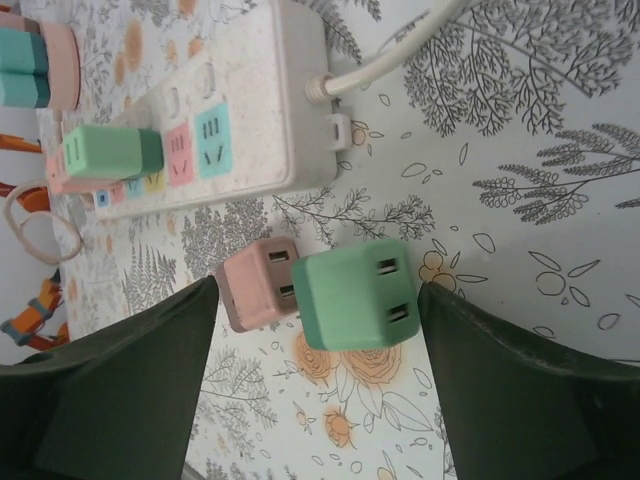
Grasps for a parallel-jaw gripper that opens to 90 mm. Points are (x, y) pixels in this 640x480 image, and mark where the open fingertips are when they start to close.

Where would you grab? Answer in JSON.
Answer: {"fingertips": [[323, 207], [416, 388]]}

